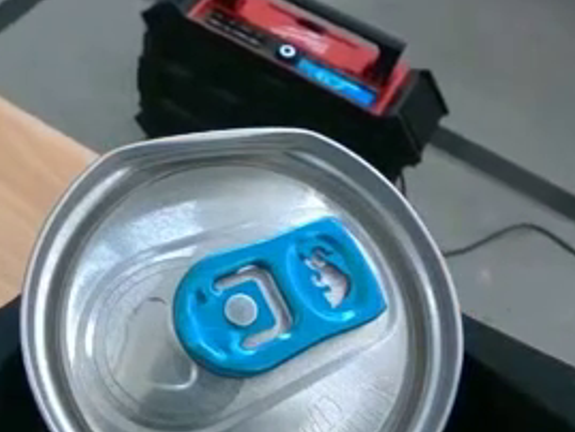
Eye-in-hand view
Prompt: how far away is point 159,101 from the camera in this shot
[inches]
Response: 52.3 inches

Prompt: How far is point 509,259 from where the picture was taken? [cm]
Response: 148.1 centimeters

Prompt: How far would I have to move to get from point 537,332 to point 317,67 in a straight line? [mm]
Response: 679 millimeters

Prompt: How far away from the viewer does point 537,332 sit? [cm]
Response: 140.5 centimeters

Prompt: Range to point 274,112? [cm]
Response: 119.5 centimeters

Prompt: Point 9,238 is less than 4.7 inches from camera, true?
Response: no

